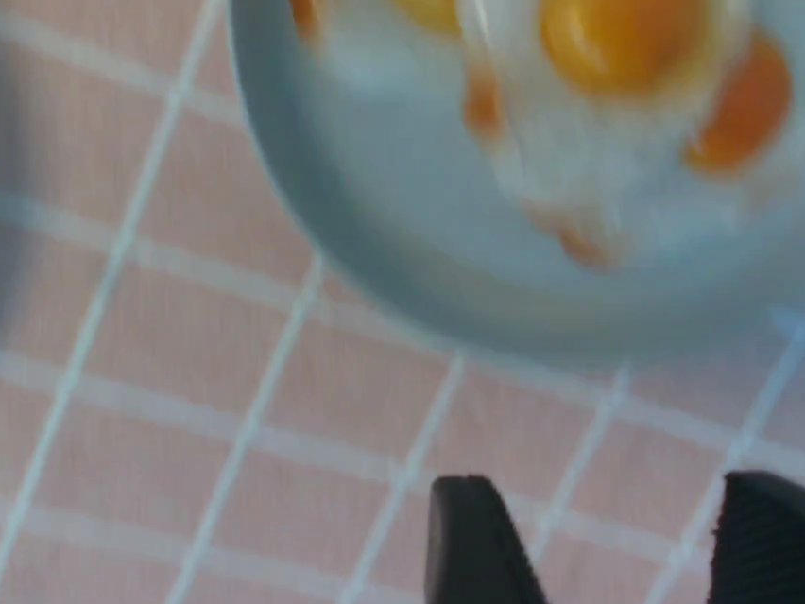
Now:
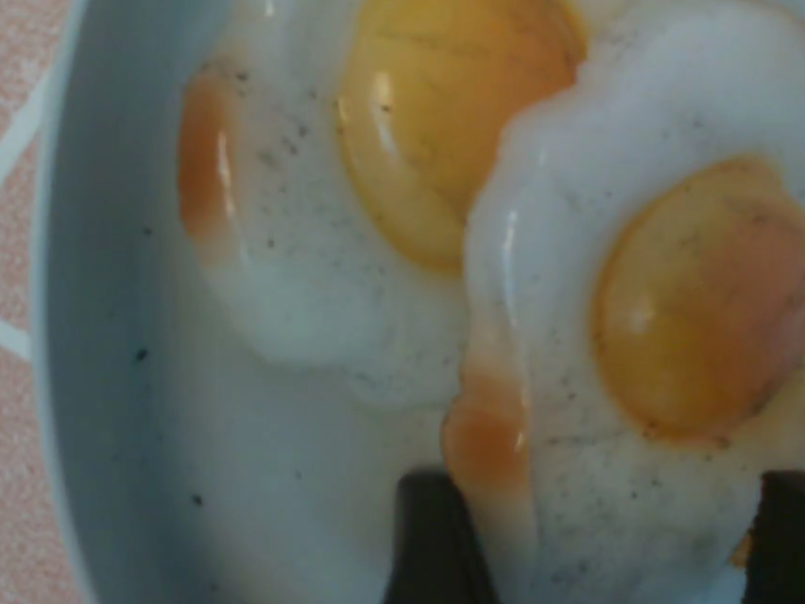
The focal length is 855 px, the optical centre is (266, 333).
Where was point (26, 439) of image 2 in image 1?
[247, 163]
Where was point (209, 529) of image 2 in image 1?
[350, 194]
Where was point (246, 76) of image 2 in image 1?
out of view
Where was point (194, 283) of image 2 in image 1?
[316, 57]
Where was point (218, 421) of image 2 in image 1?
[343, 132]
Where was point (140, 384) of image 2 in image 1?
[298, 120]
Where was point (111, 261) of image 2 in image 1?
[271, 56]
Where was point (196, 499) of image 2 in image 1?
[340, 178]
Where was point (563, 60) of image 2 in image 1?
out of view
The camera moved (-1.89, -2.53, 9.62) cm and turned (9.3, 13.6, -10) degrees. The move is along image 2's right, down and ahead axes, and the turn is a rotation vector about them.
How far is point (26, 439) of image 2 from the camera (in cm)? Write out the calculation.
Match in image 1: (247, 163)
Lens distortion: small
With the camera's turn undone = (247, 163) rotated by (-9.3, -13.6, 10) degrees = (60, 282)
Disparity in y = 282 - 439 = -157 px
Pixels from centre = 282 - 333 = -51 px
Depth = (focal length * move down - pixels from centre * move ahead) / disparity = (855 * (-2.53) - (-51) * 9.62) / (-157) = (-2163.15 - (-490.62)) / (-157) = -1672.53 / (-157) = 10.7 cm
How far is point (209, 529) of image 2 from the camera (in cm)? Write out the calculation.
Match in image 1: (350, 194)
Lens distortion: small
With the camera's turn undone = (350, 194) rotated by (-9.3, -13.6, 10) degrees = (157, 333)
Disparity in y = 333 - 529 = -196 px
Pixels from centre = 333 - 333 = 0 px
Depth = (focal length * move down - pixels from centre * move ahead) / disparity = (855 * (-2.53) - 0 * 9.62) / (-196) = (-2163.15 - 0) / (-196) = -2163.15 / (-196) = 11.0 cm
